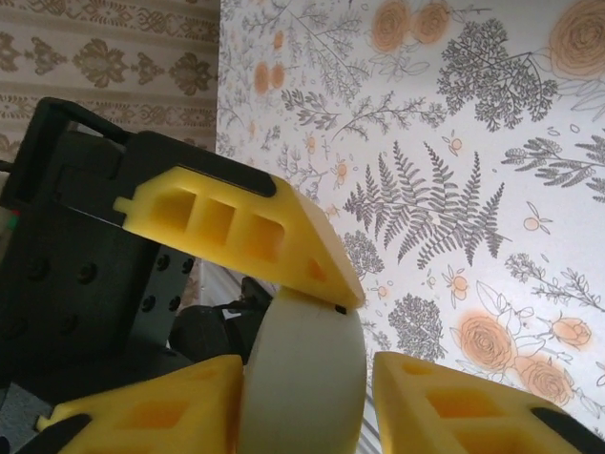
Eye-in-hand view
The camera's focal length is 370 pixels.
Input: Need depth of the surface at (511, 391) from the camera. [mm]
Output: 69
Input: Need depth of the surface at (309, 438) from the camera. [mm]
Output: 76
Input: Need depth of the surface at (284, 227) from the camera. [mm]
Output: 91
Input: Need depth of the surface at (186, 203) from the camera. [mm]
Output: 95
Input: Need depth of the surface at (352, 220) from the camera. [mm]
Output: 361
